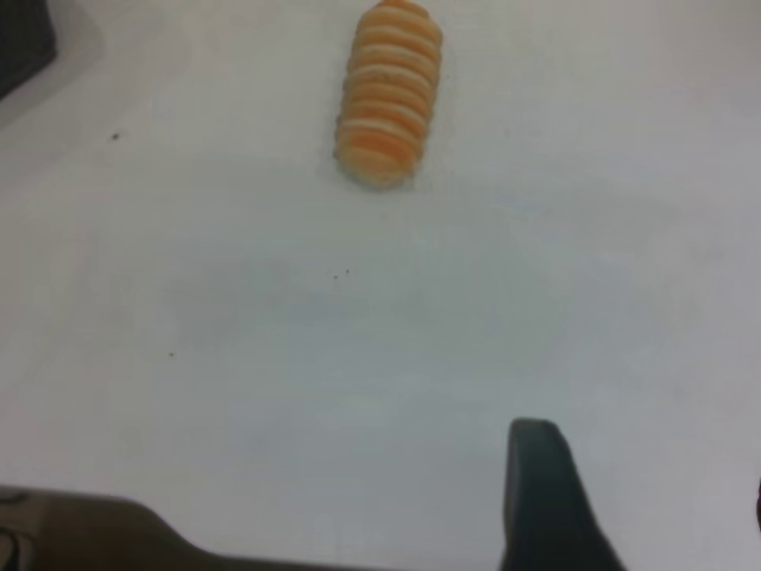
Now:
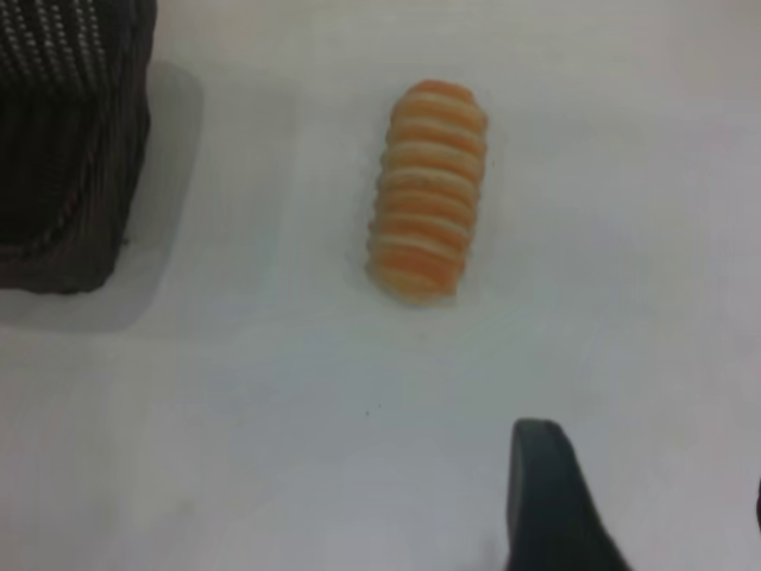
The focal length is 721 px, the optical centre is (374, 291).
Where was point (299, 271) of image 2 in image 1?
[272, 163]
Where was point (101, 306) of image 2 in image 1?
[90, 189]
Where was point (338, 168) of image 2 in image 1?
[309, 78]
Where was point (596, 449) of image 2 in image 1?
[536, 306]
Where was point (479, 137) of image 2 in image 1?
[435, 47]
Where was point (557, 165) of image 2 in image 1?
[504, 79]
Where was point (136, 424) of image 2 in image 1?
[121, 287]
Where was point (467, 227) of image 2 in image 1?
[425, 120]
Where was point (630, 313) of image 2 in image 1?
[567, 198]
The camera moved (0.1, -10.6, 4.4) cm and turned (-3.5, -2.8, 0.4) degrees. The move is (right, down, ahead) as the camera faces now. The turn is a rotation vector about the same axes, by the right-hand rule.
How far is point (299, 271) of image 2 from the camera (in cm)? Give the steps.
Same point in image 1: (272, 163)
Lens distortion: small
Without the rotation = (272, 163) rotated by (3.5, 2.8, -0.4) degrees = (306, 118)
Shift in y = 118 − 271 = -153 px
Pixels from centre = 118 − 291 = -173 px
Depth = (focal length × move down − pixels from centre × move ahead) ÷ shift = (721 × (-10.6) − (-173) × 4.4) ÷ (-153) = (-7642.6 − (-761.2)) ÷ (-153) = -6881.4 ÷ (-153) = 45.0 cm
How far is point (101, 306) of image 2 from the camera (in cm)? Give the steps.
Same point in image 1: (90, 189)
Lens distortion: small
Without the rotation = (90, 189) rotated by (3.5, 2.8, -0.4) degrees = (126, 148)
Shift in y = 148 − 306 = -158 px
Pixels from centre = 148 − 291 = -143 px
Depth = (focal length × move down − pixels from centre × move ahead) ÷ shift = (721 × (-10.6) − (-143) × 4.4) ÷ (-158) = (-7642.6 − (-629.2)) ÷ (-158) = -7013.4 ÷ (-158) = 44.4 cm
